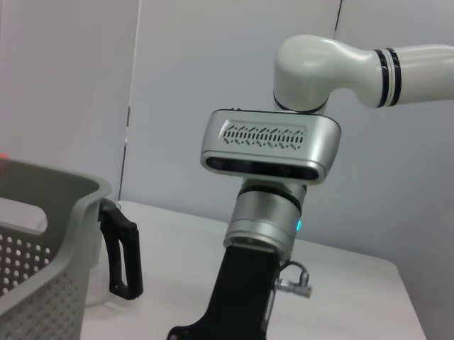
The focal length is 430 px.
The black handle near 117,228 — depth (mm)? 504 millimeters.
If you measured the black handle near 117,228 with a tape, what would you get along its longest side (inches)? 4.4 inches.
